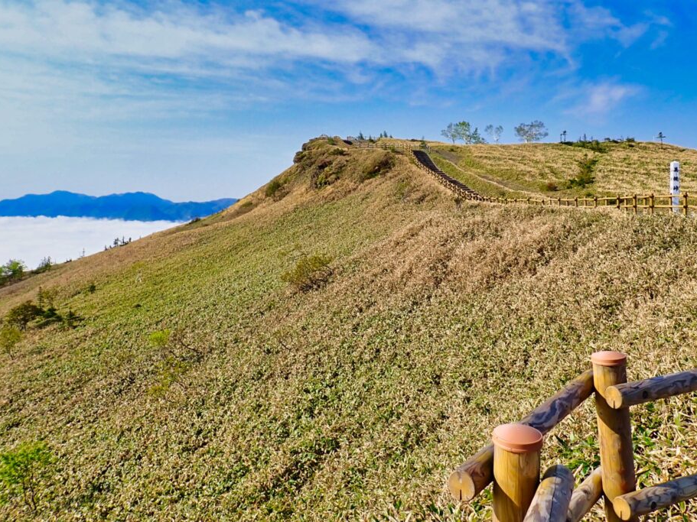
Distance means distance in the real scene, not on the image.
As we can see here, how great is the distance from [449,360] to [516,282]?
7.28 metres

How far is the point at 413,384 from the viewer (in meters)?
16.2

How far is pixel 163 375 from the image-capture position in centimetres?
2462

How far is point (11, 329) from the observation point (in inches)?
1429

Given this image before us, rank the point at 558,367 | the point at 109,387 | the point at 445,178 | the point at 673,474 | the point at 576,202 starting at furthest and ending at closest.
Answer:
the point at 445,178, the point at 576,202, the point at 109,387, the point at 558,367, the point at 673,474

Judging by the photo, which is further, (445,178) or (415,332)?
(445,178)

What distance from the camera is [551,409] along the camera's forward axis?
148 inches

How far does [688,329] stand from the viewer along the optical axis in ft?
37.9

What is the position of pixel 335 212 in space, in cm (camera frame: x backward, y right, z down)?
(-5519, -184, -678)

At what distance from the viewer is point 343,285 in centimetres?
3023

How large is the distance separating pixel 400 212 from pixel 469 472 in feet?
142

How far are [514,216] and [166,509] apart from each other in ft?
93.0

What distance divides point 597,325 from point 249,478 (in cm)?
1381

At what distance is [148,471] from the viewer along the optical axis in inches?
634

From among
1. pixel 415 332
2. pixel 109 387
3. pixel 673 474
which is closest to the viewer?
pixel 673 474

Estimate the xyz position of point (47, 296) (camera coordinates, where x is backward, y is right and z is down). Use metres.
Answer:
(-49.37, -37.86, 4.42)

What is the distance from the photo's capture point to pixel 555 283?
19.6 meters

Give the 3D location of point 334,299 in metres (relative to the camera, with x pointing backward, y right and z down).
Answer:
(-28.36, -1.00, 2.77)

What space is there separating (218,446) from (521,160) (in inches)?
3013

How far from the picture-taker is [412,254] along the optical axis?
100 feet

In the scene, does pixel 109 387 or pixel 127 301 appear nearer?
pixel 109 387

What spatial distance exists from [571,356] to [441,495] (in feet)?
24.8
